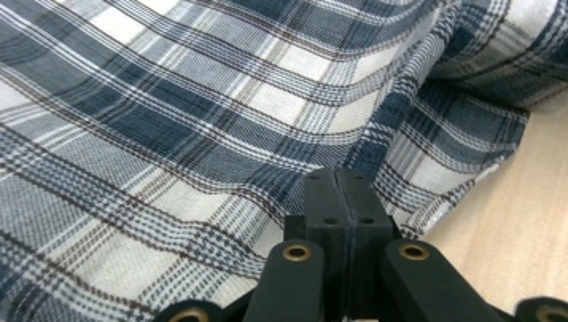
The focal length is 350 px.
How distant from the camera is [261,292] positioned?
0.061 meters

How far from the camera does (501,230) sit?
0.153m

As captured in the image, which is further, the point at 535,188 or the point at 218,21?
the point at 218,21

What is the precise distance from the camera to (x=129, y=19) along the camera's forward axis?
196mm

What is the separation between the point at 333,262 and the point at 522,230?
124 mm

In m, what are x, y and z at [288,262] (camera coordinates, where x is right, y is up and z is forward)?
(0.001, -0.021, 0.070)

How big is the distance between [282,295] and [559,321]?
0.048 meters

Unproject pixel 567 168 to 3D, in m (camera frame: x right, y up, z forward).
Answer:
(0.148, -0.004, 0.170)

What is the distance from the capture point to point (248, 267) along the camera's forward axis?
0.400 ft

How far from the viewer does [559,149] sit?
17.6 centimetres

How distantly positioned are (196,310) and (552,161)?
7.66 inches

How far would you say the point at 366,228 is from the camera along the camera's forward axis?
0.259 feet

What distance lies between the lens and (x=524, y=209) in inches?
6.24

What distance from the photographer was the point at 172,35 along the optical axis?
0.623ft

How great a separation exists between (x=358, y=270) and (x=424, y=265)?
18 millimetres

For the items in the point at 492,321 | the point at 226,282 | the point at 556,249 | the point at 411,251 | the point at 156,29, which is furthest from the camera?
the point at 156,29

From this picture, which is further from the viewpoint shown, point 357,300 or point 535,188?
point 535,188
